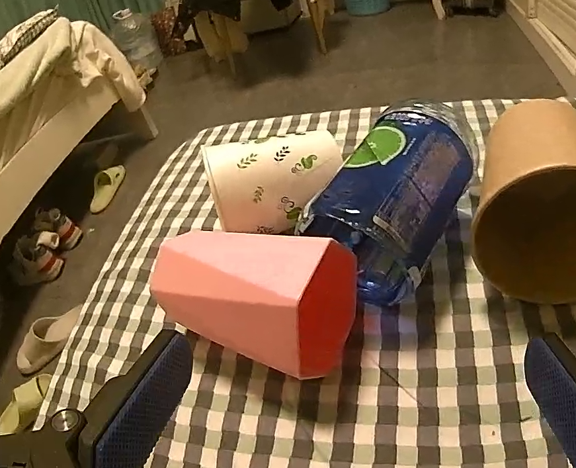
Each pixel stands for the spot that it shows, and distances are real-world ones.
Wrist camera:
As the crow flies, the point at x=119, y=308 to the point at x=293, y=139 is 16 cm.
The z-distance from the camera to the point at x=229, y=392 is 20 cm.
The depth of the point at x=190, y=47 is 250 cm.
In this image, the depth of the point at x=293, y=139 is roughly 24 cm.
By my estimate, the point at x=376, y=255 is 18 cm from the camera.
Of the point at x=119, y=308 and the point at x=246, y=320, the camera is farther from the point at x=119, y=308.
